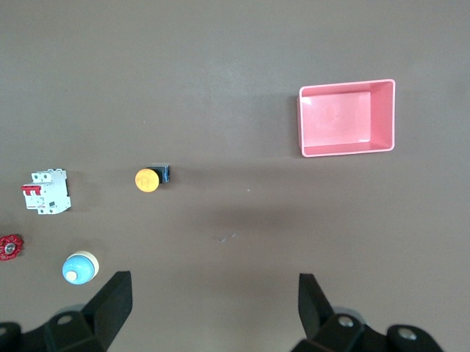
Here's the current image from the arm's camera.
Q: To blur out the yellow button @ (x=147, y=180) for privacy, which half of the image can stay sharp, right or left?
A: right
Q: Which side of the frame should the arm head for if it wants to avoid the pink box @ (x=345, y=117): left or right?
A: left
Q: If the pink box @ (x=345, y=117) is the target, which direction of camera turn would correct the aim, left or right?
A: right
